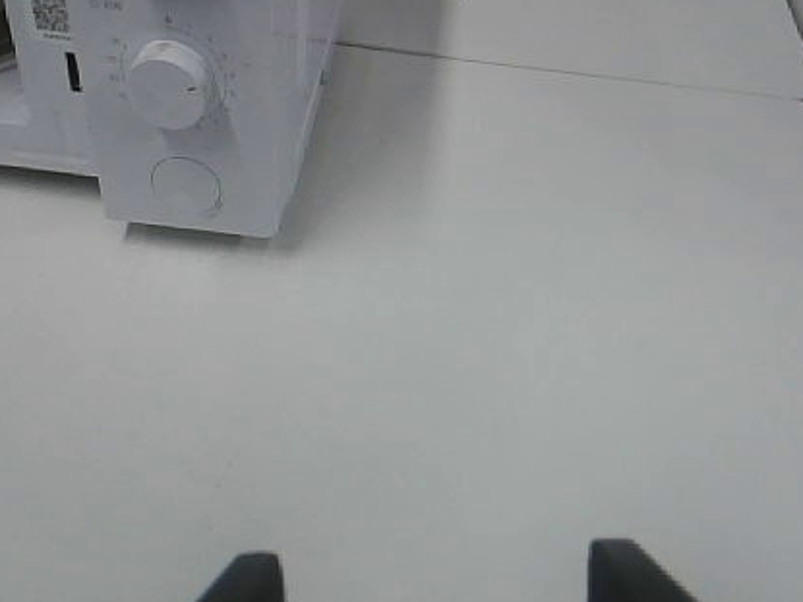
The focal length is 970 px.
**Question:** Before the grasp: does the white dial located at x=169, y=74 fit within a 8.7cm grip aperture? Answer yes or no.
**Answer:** yes

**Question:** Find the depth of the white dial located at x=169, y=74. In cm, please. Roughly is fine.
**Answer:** about 43cm

